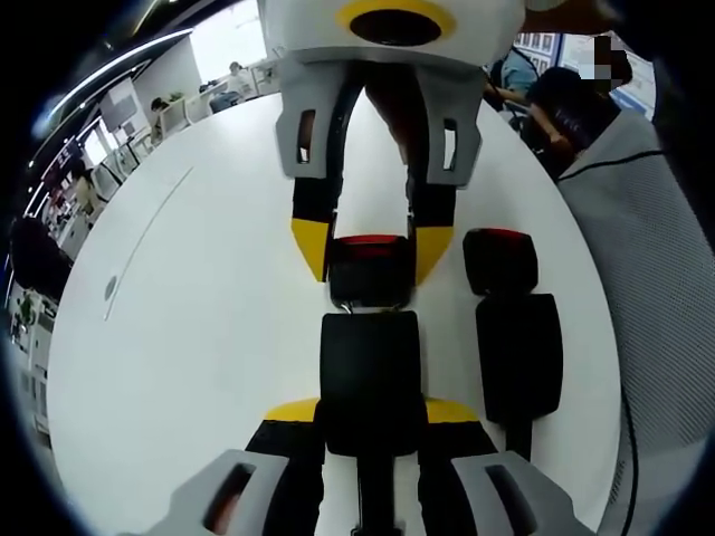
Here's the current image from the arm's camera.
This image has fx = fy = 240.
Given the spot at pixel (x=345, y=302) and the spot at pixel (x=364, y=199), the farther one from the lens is the spot at pixel (x=364, y=199).
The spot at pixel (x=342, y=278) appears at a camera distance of 14.3cm.
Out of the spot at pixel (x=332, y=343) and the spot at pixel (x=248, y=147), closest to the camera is the spot at pixel (x=332, y=343).
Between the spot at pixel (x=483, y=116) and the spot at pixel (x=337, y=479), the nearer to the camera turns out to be the spot at pixel (x=337, y=479).
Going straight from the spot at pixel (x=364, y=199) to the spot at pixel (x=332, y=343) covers 14.3cm.
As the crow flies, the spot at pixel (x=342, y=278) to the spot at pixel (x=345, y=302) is 1.4cm.
